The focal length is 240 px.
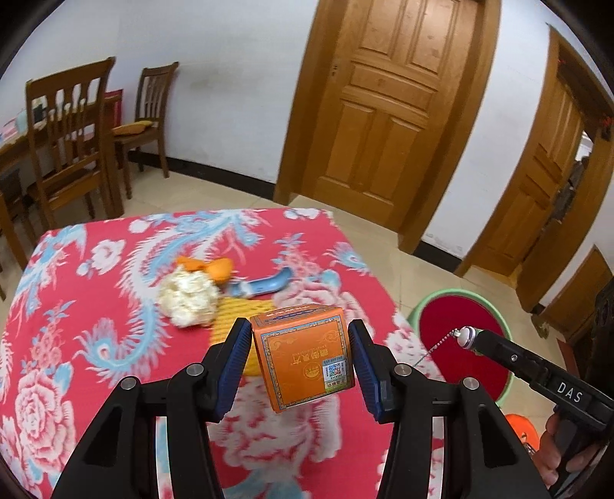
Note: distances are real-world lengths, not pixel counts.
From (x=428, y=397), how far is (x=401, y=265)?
4.579 ft

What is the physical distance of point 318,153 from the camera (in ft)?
4.80

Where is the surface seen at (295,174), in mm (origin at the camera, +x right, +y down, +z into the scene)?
(-43, -571, 1468)

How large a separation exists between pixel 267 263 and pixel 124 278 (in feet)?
0.64

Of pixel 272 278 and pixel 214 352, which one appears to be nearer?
pixel 214 352

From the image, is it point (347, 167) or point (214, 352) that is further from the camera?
point (347, 167)

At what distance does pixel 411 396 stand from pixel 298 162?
4.980 ft

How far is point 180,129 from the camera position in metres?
1.40

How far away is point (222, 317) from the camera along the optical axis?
221 millimetres

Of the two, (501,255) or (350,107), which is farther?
(501,255)

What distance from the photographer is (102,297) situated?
0.21m

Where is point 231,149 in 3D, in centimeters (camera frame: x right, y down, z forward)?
(-47.7, -76.3, 142.0)

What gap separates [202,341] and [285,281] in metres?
0.12

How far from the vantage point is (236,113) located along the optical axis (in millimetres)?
1251

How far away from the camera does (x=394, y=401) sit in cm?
6.5

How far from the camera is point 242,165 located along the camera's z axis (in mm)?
1471

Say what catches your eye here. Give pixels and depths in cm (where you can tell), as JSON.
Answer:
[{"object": "orange box", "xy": [303, 355], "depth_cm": 10.3}, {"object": "crumpled white tissue", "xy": [190, 296], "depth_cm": 20.2}, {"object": "red flowered tablecloth", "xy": [96, 326]}]

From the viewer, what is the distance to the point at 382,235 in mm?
1524
